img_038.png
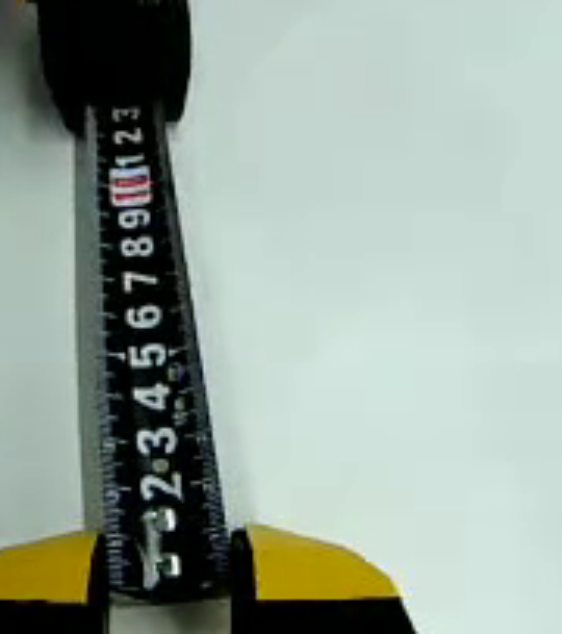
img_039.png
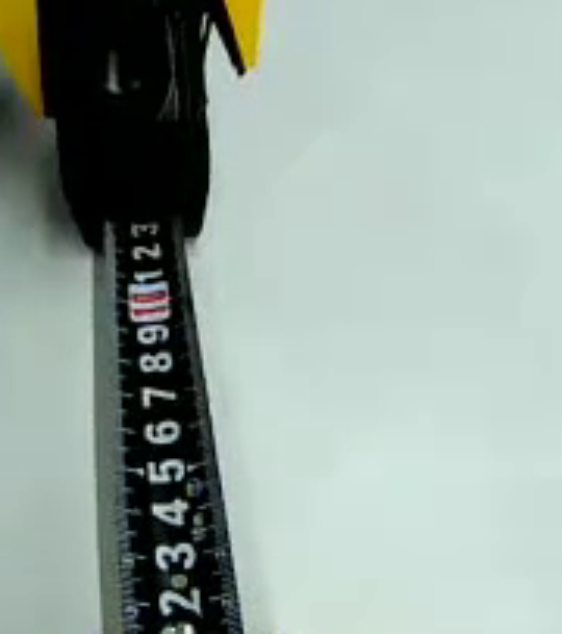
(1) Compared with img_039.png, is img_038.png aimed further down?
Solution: yes
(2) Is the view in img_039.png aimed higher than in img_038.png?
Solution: yes
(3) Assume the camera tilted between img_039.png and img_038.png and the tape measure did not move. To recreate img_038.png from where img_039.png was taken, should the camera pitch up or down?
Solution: down
